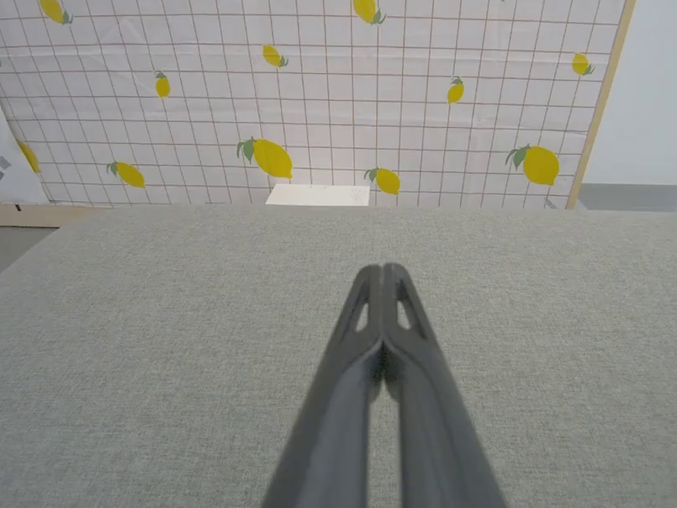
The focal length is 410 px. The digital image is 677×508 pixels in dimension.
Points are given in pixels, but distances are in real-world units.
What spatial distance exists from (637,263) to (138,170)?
988mm

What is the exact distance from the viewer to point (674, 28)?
2.732 feet

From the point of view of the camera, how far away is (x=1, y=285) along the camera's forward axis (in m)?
0.358

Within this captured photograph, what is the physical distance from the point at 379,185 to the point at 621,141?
63.8 cm

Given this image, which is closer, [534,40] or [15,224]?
[534,40]

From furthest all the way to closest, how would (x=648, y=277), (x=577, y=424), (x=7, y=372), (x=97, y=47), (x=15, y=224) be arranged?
(x=15, y=224), (x=97, y=47), (x=648, y=277), (x=7, y=372), (x=577, y=424)

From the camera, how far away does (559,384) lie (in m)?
0.223

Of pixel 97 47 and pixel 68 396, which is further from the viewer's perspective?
pixel 97 47

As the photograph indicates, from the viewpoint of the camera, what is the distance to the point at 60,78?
0.866 m

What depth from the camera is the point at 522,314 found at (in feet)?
0.889

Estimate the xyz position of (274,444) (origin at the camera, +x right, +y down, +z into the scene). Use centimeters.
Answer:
(-3.2, 9.5, 20.9)

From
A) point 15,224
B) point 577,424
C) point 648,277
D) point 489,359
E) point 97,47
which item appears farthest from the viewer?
point 15,224

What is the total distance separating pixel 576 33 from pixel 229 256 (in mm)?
757

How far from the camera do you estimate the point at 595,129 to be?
2.650ft

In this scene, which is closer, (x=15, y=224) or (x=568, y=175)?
(x=568, y=175)

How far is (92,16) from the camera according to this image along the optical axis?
79.0 centimetres

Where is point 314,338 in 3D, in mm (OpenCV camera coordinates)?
(-16, 53, 266)

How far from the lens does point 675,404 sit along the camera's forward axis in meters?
0.207

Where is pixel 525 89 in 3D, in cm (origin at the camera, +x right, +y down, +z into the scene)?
(36.6, -32.6, 78.3)

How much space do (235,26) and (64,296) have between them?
2.098 ft

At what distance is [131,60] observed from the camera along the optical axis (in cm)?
83.3

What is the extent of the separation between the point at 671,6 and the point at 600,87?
301mm

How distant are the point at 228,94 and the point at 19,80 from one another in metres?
0.442
